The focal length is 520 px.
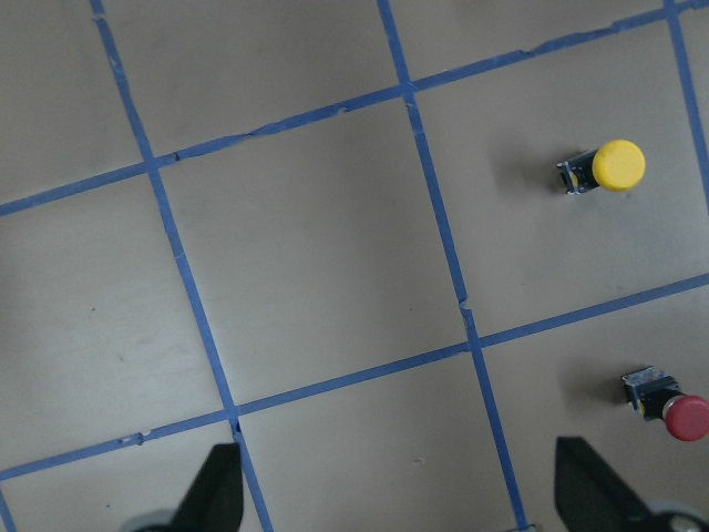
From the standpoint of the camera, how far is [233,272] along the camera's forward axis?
47.3 centimetres

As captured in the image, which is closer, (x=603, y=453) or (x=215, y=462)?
(x=215, y=462)

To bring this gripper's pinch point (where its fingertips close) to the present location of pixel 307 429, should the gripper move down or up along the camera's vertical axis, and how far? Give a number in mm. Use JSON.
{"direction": "down", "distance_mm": 98}

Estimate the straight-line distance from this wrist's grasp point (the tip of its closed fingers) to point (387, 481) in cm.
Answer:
37.1

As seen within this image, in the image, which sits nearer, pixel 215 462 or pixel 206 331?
pixel 215 462

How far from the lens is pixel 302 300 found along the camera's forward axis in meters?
0.476

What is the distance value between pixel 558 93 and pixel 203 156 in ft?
1.047

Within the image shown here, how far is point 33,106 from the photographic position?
0.454m

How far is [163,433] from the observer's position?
0.492m

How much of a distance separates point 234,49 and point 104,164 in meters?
0.154

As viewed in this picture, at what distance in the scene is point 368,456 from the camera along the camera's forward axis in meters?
0.495

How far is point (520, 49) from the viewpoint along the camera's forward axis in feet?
1.468

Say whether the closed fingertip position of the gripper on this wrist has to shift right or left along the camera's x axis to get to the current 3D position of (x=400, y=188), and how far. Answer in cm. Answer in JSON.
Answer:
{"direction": "right", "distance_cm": 2.7}

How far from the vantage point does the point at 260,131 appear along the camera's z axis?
457mm

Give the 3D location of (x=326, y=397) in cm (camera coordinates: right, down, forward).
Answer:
(-2.9, 12.4, 48.8)

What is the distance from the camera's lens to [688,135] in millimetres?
457

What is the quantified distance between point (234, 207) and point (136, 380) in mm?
189

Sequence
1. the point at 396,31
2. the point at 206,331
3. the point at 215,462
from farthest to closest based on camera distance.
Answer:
the point at 206,331
the point at 396,31
the point at 215,462

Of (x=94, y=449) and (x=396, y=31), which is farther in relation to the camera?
(x=94, y=449)

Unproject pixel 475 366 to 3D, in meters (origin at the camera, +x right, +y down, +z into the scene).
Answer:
(0.111, 0.094, 0.483)

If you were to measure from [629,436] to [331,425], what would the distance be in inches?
11.23

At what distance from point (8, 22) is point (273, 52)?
0.763 feet

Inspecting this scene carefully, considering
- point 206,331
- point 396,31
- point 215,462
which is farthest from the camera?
point 206,331

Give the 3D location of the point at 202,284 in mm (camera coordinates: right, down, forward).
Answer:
(-142, 17, 474)

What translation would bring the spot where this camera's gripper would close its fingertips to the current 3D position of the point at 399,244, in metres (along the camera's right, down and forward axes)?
(0.027, -0.077, 0.309)

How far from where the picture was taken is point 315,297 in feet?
1.560

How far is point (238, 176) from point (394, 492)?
0.334 metres
